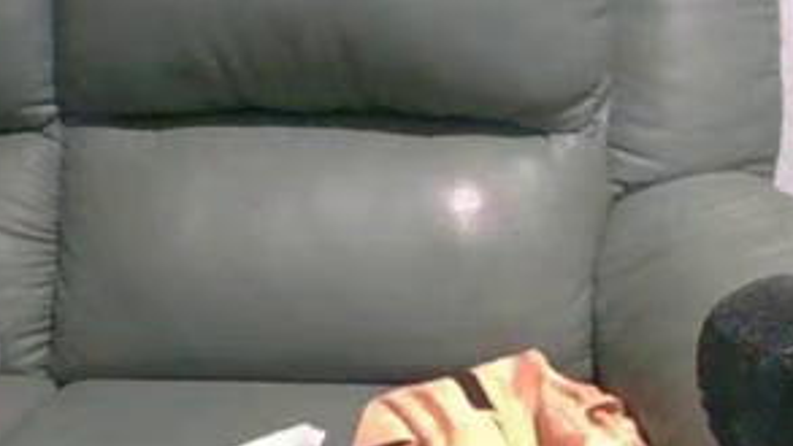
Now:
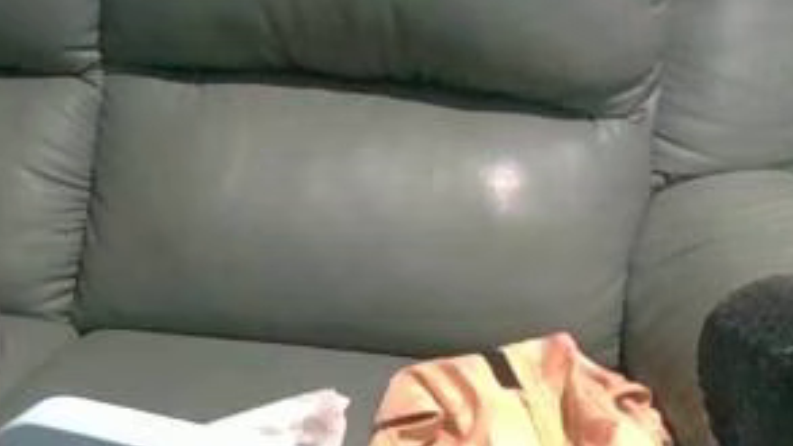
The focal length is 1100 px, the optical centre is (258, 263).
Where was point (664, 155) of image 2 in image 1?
[620, 164]
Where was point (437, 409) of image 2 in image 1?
[411, 436]
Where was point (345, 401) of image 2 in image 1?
[320, 435]
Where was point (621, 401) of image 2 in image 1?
[593, 414]
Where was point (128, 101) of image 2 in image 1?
[88, 152]
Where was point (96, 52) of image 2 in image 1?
[53, 107]
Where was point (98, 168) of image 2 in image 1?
[63, 221]
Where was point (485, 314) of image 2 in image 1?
[455, 337]
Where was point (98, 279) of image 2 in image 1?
[71, 331]
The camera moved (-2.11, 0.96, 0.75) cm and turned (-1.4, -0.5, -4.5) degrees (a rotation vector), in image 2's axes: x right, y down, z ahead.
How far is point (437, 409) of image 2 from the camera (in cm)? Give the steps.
Match in image 1: (411, 436)
Lens distortion: small
Without the rotation = (411, 436) rotated by (1.4, 0.5, 4.5) degrees = (407, 421)
Parallax in x = 407 - 437 = -30 px
Pixels from centre = 407 - 258 = 149 px
Depth = (focal length · move right - pixels from centre · move ahead) / parallax = (1100 · (-2.11) - 149 · 0.75) / (-30) = (-2321 - 111.75) / (-30) = -2432.75 / (-30) = 81.1 cm
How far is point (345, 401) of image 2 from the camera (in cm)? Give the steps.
Match in image 1: (320, 435)
Lens distortion: small
Without the rotation = (320, 435) rotated by (1.4, 0.5, 4.5) degrees = (317, 412)
Parallax in x = 317 - 345 = -28 px
Pixels from centre = 317 - 258 = 59 px
Depth = (focal length · move right - pixels from centre · move ahead) / parallax = (1100 · (-2.11) - 59 · 0.75) / (-28) = (-2321 - 44.25) / (-28) = -2365.25 / (-28) = 84.5 cm
